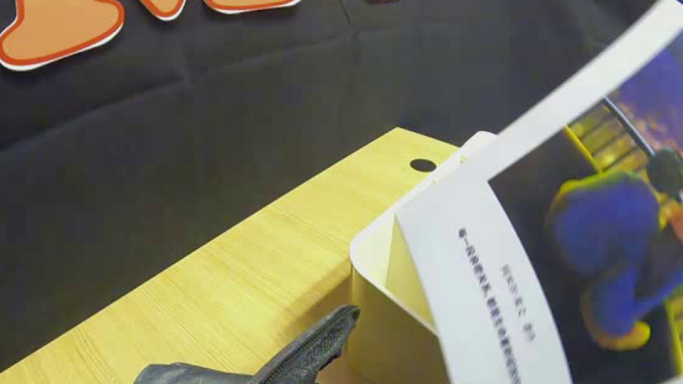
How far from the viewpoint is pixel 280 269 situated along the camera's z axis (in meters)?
0.570

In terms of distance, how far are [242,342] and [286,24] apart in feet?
1.578

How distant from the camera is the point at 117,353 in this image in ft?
1.349

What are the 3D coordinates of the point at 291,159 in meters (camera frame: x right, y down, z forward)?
(-0.084, -0.063, 0.680)

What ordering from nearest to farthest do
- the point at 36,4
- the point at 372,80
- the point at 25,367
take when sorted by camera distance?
the point at 36,4 → the point at 25,367 → the point at 372,80

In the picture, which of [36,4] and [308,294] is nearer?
[36,4]

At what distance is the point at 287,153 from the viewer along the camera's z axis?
659mm

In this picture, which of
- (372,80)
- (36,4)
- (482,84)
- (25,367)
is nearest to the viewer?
(36,4)

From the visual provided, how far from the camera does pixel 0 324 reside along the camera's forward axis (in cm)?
31.9

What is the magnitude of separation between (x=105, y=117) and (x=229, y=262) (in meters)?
0.325

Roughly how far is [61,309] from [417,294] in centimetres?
46.0

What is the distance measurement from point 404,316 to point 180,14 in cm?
39.4

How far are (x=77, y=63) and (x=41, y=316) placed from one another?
14.42 inches

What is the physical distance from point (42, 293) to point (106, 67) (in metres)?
0.319

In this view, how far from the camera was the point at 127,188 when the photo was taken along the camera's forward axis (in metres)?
0.410

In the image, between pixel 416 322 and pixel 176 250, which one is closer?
pixel 416 322

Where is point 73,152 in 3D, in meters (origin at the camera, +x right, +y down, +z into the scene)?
(-0.259, -0.056, 0.326)

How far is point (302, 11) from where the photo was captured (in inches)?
19.73

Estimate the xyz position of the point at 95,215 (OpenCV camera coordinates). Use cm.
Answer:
(-27.8, 2.2, 38.7)

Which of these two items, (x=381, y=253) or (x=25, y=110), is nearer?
(x=25, y=110)

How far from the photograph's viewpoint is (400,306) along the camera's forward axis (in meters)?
0.320

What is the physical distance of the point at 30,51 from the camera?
0.785 feet

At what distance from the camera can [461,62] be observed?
0.966m
